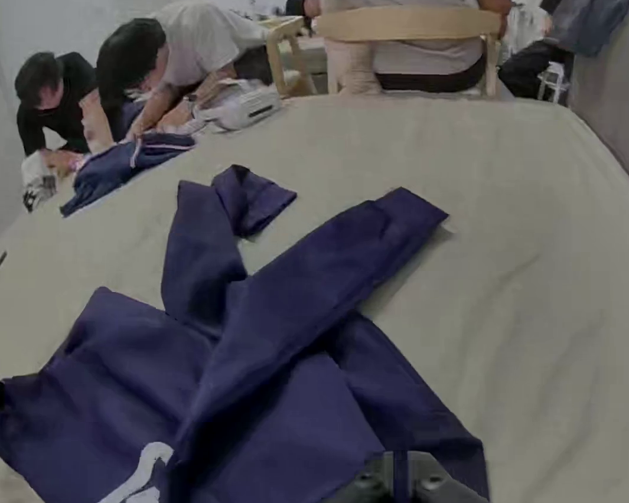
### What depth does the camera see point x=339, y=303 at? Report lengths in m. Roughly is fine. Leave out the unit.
0.30

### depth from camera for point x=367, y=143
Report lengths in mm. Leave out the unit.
600

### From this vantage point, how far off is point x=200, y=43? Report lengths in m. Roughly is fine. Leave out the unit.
0.96

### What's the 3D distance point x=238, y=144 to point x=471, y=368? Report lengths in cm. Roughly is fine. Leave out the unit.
67

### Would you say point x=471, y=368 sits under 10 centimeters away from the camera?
No

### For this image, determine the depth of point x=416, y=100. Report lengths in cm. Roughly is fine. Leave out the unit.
79

